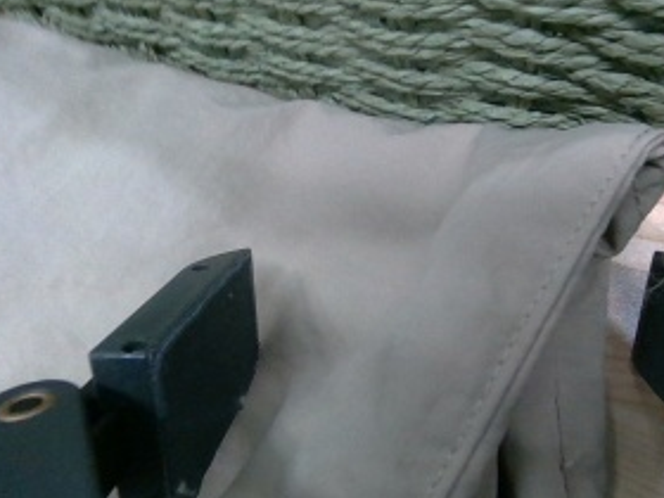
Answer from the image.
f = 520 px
For the surface at [304, 209] and the surface at [537, 387], whose distance to the camera is larger?
[a] the surface at [304, 209]
[b] the surface at [537, 387]
=> a
Any idea how far the cloth at pixel [463, 321] is from the surface at [537, 387]?
=> 1.5 cm
Depth of the cloth at pixel [463, 321] from the viewer?
[a] 2.4 cm
[b] 7.6 cm
[c] 4.2 cm
[d] 13.5 cm
=> b
Camera distance of the surface at [655, 371]?
[a] 4.1 cm
[b] 8.0 cm
=> b
Along the viewing direction, how far away is the surface at [228, 418]?
[a] 7.9 cm
[b] 4.8 cm
=> a
Along the viewing direction, how far away is the surface at [442, 183]?
[a] 8.7 cm
[b] 2.1 cm
[c] 1.0 cm
[d] 4.3 cm
=> a
